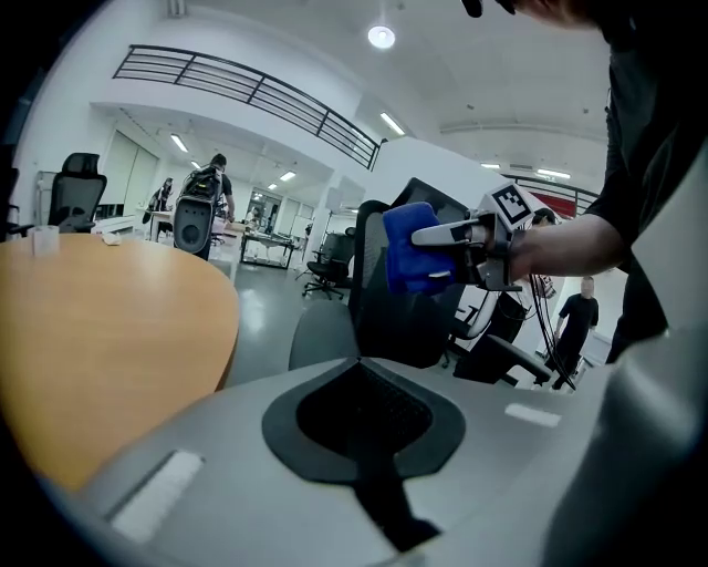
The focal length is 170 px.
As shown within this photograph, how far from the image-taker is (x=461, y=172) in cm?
226.9

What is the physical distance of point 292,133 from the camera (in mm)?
2571

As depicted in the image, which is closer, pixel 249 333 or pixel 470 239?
pixel 470 239

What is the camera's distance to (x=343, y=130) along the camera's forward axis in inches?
130.46

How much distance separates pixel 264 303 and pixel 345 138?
3.94m

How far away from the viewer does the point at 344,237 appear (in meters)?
2.87

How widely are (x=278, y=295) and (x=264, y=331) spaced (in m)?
0.88

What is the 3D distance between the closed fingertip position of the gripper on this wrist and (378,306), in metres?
0.47

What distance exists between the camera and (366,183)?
3970 mm

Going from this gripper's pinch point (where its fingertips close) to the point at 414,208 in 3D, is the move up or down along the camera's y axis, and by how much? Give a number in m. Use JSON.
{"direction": "up", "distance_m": 0.160}

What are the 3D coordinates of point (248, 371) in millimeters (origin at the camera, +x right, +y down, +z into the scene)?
(-706, 619, 889)

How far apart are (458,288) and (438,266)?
0.52m

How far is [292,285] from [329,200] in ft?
5.36

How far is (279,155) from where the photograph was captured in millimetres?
3045

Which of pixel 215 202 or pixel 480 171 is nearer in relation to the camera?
pixel 215 202

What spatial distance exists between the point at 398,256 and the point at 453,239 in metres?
0.08

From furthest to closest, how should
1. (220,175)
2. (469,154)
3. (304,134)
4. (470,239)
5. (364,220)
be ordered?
(469,154)
(304,134)
(220,175)
(364,220)
(470,239)

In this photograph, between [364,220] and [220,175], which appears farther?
[220,175]

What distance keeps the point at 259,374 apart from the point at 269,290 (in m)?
1.50

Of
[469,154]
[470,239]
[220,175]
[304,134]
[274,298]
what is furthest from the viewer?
[469,154]

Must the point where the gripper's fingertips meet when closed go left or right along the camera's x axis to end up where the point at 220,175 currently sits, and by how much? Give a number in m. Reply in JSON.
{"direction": "left", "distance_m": 1.231}

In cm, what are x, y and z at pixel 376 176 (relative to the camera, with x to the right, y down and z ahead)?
(47.9, -246.1, 377.4)

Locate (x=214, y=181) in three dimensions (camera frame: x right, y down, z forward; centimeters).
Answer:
(-124.0, -82.5, 106.9)

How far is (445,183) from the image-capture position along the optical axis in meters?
2.48

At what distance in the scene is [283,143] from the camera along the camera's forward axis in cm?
255.0

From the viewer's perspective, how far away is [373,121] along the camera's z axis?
4972mm

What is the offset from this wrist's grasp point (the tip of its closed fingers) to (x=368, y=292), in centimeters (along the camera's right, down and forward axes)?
(3.1, 0.2, 44.7)
